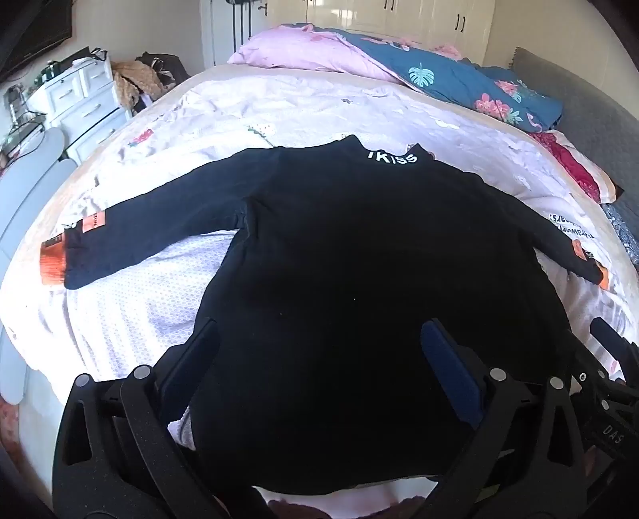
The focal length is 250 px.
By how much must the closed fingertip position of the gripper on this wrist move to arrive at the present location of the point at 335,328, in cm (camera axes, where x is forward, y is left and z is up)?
(5.7, -1.3, -2.4)

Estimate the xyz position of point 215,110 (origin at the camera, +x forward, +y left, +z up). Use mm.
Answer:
(475, 247, 341)

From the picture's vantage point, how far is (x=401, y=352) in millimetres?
181

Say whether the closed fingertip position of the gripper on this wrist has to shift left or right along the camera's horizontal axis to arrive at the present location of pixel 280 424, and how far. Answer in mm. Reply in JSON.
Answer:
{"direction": "left", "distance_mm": 27}

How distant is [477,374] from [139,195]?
1.317 ft

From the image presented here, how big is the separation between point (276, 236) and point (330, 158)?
0.179 m

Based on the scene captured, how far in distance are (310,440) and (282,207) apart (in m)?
0.233

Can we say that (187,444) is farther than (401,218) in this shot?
No

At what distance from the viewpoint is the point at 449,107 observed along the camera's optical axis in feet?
2.434

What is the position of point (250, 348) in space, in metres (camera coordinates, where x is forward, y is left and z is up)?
(0.171, 0.052, -0.071)

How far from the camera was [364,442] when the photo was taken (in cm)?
14.0

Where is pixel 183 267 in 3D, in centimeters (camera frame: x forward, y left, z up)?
(21.8, 13.5, -1.3)

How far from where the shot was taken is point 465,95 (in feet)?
2.508

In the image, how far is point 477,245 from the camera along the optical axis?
0.867ft

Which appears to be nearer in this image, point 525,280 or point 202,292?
point 202,292

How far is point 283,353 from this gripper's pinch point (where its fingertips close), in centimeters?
6.3

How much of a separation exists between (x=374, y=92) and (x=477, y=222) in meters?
0.560

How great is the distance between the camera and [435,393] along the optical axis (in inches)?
6.38

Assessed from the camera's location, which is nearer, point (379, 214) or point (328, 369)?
point (328, 369)

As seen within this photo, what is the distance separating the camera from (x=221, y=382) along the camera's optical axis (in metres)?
0.155

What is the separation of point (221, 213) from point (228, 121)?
0.309 meters

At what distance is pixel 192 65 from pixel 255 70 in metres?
2.244

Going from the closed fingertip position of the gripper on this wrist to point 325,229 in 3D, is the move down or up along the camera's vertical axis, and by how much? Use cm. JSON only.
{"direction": "up", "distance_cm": 6.1}

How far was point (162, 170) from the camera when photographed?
1.042 feet

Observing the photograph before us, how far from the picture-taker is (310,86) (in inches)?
22.57

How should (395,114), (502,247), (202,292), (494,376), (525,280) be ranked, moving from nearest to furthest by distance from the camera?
(494,376), (202,292), (525,280), (502,247), (395,114)

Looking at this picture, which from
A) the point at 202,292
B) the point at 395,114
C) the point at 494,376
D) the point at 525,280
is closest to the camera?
the point at 494,376
